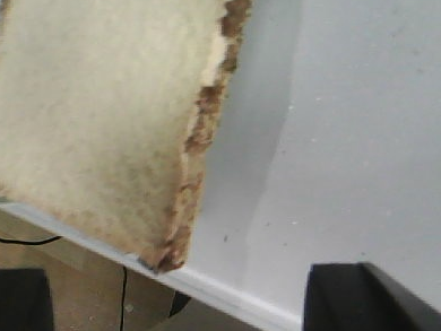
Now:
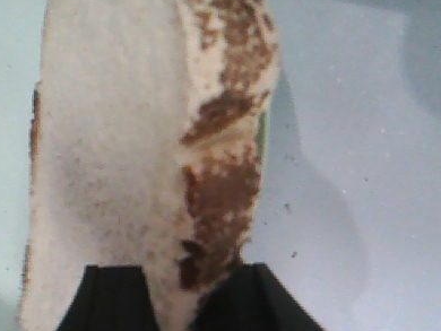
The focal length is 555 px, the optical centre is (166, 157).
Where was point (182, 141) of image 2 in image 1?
moved
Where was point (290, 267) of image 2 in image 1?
hidden
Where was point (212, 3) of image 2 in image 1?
out of view
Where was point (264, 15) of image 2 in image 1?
out of view
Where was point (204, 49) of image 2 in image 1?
out of view
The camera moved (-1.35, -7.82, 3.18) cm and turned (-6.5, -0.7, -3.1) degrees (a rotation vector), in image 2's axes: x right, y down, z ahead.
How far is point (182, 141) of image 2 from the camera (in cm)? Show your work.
Match in image 1: it moved, so can't triangulate
Depth by eye ≈ 9.4 cm
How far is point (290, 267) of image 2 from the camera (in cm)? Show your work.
Match in image 1: hidden, so can't triangulate
Depth by eye ≈ 18.2 cm
